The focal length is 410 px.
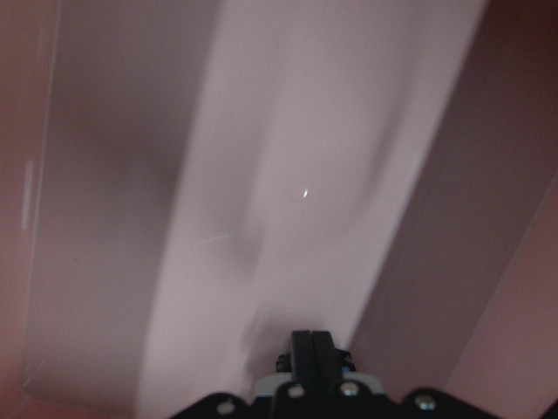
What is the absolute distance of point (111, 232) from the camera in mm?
186

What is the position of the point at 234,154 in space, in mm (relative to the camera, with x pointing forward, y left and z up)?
(176, 20, 25)

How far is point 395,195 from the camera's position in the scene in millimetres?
183

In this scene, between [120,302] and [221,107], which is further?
[120,302]

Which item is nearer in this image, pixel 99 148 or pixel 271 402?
pixel 271 402

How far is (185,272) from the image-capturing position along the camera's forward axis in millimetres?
193

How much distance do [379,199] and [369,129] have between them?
0.032 meters

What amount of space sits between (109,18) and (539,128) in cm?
18.3

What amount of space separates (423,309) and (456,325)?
20 millimetres

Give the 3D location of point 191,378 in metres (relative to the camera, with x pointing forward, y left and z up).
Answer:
(0.212, 0.047, -0.088)

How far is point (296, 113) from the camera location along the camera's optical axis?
17.1cm

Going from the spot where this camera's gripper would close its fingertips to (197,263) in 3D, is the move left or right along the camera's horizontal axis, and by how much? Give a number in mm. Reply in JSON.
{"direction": "left", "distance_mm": 51}

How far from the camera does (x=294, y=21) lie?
160 mm

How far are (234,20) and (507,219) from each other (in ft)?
0.488

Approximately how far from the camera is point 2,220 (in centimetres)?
16.0

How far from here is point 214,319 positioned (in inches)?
7.94

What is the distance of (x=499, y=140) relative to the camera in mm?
175

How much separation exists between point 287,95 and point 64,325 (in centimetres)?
15.6

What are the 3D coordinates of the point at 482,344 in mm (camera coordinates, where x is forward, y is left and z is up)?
(199, -100, -66)

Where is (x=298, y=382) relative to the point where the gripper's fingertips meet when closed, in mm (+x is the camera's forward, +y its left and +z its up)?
(-45, 7, 9)

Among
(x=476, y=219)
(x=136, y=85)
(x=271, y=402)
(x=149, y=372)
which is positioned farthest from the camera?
(x=149, y=372)

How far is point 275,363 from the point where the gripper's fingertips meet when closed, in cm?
5.7

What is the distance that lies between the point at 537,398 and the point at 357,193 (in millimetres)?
112

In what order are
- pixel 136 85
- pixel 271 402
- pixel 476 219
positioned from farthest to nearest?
1. pixel 476 219
2. pixel 136 85
3. pixel 271 402

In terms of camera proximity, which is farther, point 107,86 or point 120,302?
point 120,302

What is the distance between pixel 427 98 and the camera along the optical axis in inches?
6.67

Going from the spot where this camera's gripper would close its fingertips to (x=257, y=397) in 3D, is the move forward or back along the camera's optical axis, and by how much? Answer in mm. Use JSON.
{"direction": "back", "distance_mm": 41}
